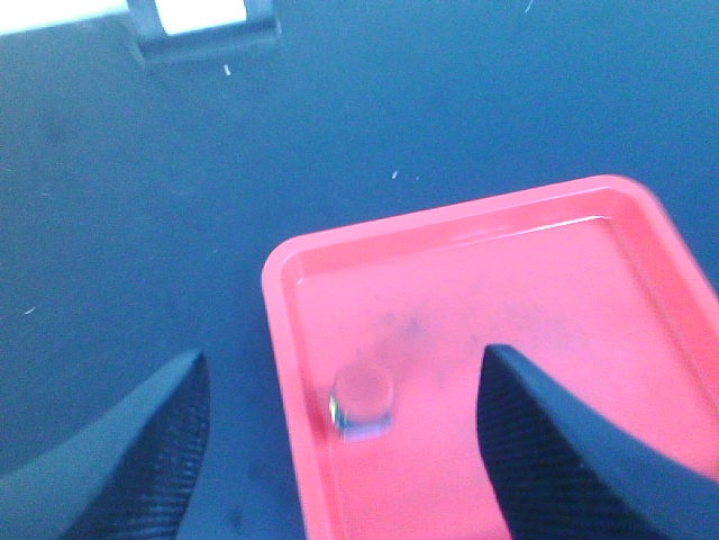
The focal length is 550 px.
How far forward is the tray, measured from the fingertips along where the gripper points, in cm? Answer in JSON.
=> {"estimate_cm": 33.1}
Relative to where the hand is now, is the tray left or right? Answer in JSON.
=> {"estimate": "right"}
